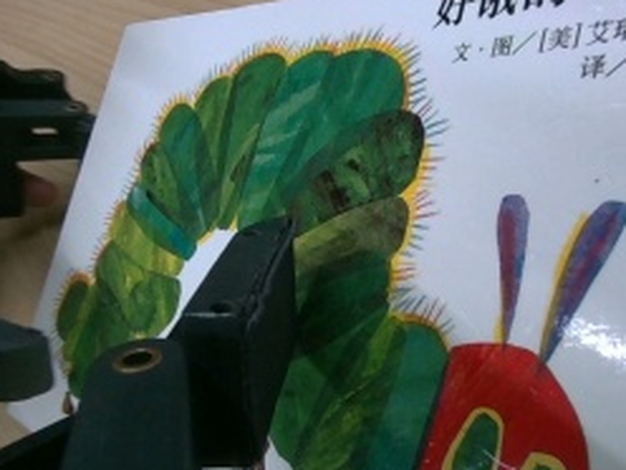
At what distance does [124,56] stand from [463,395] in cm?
16.0

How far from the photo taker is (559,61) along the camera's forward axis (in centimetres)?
7.6

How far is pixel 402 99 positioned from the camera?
93 mm

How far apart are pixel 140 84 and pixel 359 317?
0.396 feet

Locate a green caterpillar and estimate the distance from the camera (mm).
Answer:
(501,251), 76 mm

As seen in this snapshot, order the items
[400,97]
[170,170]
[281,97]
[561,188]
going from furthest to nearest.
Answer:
[170,170] > [281,97] > [400,97] > [561,188]

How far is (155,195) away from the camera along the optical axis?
0.147 meters

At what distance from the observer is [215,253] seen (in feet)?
0.387

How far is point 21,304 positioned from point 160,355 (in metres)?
0.185

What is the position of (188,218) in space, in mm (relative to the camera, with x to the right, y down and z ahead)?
(-28, -4, 131)

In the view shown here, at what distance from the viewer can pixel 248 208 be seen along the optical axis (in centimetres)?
11.3

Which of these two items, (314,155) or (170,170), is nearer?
(314,155)

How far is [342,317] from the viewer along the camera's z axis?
91 mm

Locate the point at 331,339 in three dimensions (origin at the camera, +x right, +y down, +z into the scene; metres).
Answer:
(0.003, 0.017, 0.091)

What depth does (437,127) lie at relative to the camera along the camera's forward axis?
8.7 centimetres

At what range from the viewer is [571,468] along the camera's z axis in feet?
0.208

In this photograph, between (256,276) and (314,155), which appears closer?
(256,276)

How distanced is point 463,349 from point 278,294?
2.9cm
